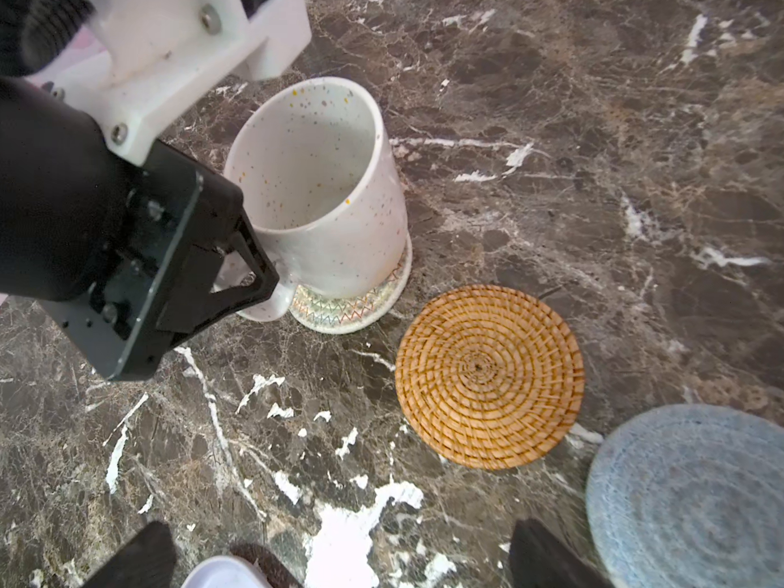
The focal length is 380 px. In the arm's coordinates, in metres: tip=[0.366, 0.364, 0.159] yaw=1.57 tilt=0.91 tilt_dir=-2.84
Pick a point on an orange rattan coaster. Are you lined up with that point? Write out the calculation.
Orange rattan coaster: pixel (491, 359)
Going straight down, the gripper lands at: (426, 511)
Error right in the image ~ 0.047 m
Error up in the image ~ 0.079 m
Image right, in the arm's axes = (cos(yaw), sin(yaw)) = (cos(1.57), sin(1.57)) = (0.001, 1.000)
Image up, in the arm's axes = (-sin(yaw), cos(yaw)) = (-1.000, 0.001)
Move = error right * image right + error up * image up = 0.047 * (0.001, 1.000) + 0.079 * (-1.000, 0.001) = (-0.079, 0.047) m
Target = tip + move = (0.366, 0.364) + (-0.079, 0.047) = (0.287, 0.411) m
Length of the move = sqrt((-0.079)**2 + 0.047**2) = 0.092 m
Lined up (within 0.02 m)? 0.092 >= 0.02, so no
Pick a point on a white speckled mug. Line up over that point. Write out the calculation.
White speckled mug: pixel (309, 163)
Going straight down, the gripper lands at: (426, 511)
Error right in the image ~ -0.048 m
Error up in the image ~ 0.197 m
Image right, in the arm's axes = (cos(yaw), sin(yaw)) = (cos(1.57), sin(1.57)) = (0.001, 1.000)
Image up, in the arm's axes = (-sin(yaw), cos(yaw)) = (-1.000, 0.001)
Move = error right * image right + error up * image up = -0.048 * (0.001, 1.000) + 0.197 * (-1.000, 0.001) = (-0.197, -0.048) m
Target = tip + move = (0.366, 0.364) + (-0.197, -0.048) = (0.169, 0.316) m
Length of the move = sqrt((-0.197)**2 + (-0.048)**2) = 0.203 m
Lined up before moving (within 0.02 m)? 0.203 >= 0.02, so no
